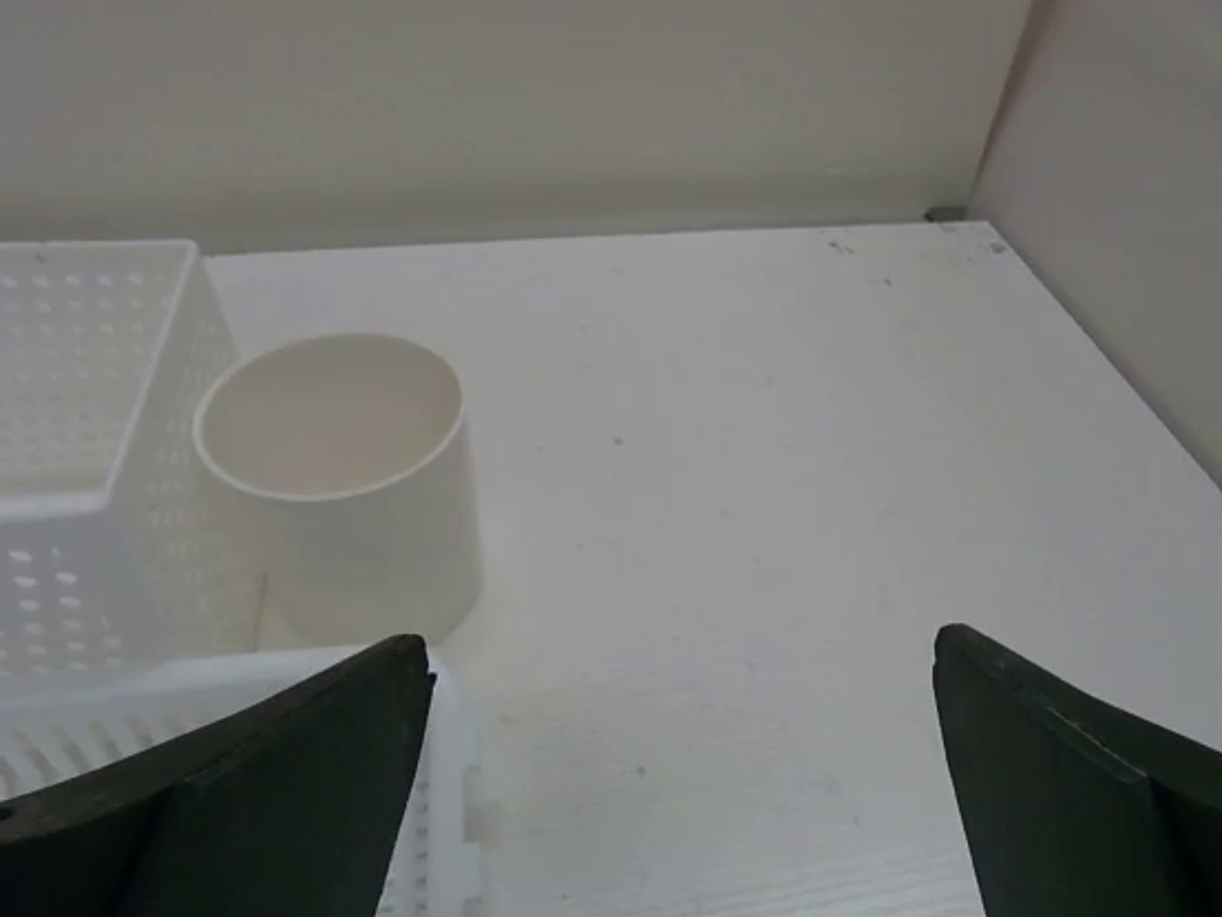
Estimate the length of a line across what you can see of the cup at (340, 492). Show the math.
Real size ≈ 7.2 cm
Edge pixels: (214, 506), (471, 479)
Size in the image = sqrt((471 - 214)^2 + (506 - 479)^2) = 258 px
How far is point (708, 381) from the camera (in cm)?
41.2
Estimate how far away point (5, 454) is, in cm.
31.3
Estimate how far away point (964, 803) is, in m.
0.133
